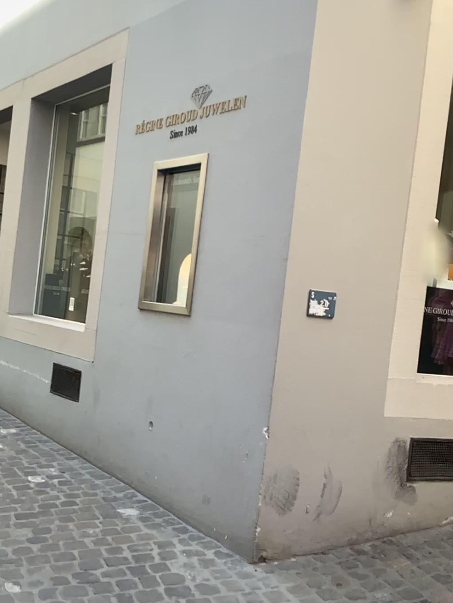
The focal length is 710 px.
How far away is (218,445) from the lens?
3.34m

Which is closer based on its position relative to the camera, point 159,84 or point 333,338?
point 333,338

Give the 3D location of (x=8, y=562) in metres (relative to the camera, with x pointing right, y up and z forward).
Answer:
(-0.88, -1.05, 2.90)

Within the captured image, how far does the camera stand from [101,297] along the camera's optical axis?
4.41 meters

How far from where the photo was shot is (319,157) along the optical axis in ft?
10.3

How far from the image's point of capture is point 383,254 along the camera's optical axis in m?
3.29

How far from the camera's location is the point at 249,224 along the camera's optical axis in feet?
10.9

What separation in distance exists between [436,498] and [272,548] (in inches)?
37.4

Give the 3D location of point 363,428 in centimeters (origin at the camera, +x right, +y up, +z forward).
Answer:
(64, -59, 328)

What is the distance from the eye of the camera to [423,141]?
338 centimetres

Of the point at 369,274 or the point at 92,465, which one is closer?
the point at 369,274

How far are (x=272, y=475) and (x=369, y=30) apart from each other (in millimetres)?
2048

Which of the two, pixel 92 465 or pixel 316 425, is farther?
pixel 92 465

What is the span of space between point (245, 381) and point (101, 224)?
1.81m

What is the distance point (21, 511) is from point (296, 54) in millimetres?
2491

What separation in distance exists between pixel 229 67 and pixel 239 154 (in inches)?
19.0

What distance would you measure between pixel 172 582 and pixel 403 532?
122 centimetres

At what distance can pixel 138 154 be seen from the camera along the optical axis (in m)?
4.29

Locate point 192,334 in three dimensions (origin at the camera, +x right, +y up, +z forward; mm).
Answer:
(-172, -170, 3614)

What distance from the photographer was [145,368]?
13.0 feet

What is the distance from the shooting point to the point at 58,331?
5.04m
